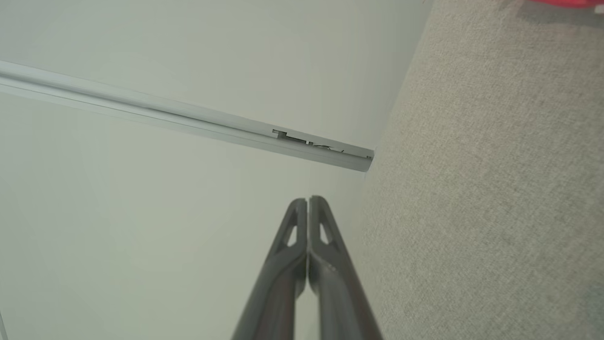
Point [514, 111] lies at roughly 7.1 inches from the camera.
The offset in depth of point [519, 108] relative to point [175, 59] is -18.5 inches.
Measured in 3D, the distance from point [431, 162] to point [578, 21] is 5.2 inches.
